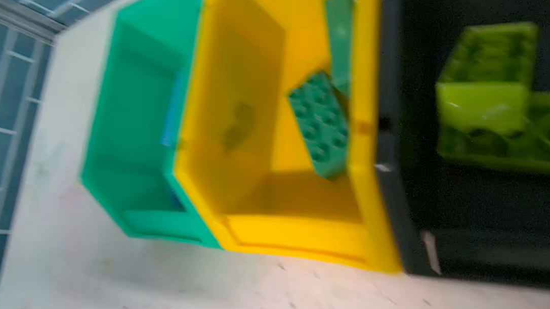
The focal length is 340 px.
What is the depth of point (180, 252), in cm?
30.5
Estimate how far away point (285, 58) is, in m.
0.279
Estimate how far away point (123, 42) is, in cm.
29.5
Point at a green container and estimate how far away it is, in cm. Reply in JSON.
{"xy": [128, 168], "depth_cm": 29.5}
